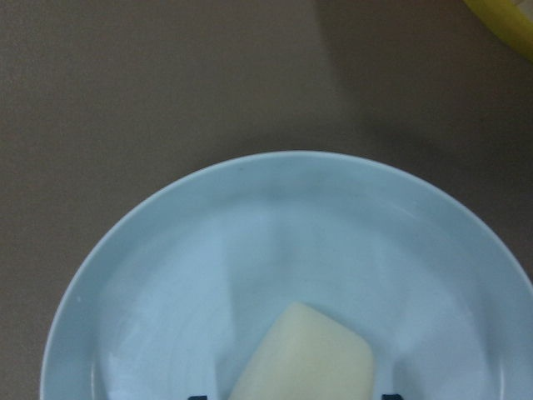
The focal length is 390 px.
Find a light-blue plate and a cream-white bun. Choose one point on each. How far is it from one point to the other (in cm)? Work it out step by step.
Light-blue plate: pixel (291, 226), depth ≈ 14.8 cm
Cream-white bun: pixel (304, 354), depth ≈ 13.4 cm
Gap in the image plane ≈ 4.4 cm
Depth gap = 14.8 - 13.4 = 1.4 cm
Distance = √(gap in the image plane² + depth gap²) = √(4.4² + 1.4²) = 4.6 cm
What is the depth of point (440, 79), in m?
0.148
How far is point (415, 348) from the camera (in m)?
0.148
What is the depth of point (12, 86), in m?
0.153
